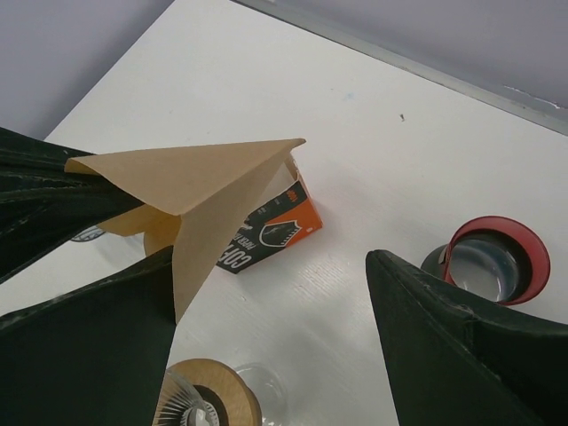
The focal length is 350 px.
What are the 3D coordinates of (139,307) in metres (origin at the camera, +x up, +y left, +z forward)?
(-0.028, 0.041, 0.100)

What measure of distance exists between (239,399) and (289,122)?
1.248 ft

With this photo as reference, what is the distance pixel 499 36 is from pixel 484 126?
0.105 m

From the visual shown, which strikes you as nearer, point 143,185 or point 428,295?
point 428,295

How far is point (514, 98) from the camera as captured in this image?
17.90 inches

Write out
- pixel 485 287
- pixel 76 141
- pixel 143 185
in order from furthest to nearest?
pixel 76 141 → pixel 485 287 → pixel 143 185

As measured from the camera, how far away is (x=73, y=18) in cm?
59.8

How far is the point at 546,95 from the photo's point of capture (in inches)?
17.17

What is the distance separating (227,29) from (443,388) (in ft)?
2.217

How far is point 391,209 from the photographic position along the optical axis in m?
0.440

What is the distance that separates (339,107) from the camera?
0.512 meters

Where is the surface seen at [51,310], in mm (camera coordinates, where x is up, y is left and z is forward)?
(-22, 51, 76)

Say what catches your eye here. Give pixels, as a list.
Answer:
- filter (195,177)

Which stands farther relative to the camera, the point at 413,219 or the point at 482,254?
the point at 413,219

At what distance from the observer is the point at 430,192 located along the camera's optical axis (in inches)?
17.12

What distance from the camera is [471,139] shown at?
44.6 centimetres

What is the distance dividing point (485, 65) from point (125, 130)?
56.3 centimetres

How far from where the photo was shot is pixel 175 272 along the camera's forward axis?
0.131m
